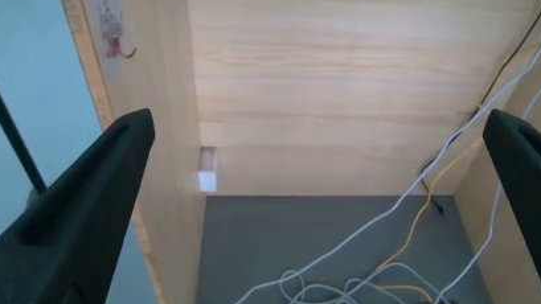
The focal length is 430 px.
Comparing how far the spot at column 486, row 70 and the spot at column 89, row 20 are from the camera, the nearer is the spot at column 89, row 20.
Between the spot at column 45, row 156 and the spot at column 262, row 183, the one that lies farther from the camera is the spot at column 45, row 156.
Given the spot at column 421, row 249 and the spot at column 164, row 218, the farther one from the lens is the spot at column 421, row 249.
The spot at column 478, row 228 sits 118 centimetres from the camera.
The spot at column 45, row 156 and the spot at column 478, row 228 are 129 centimetres apart.
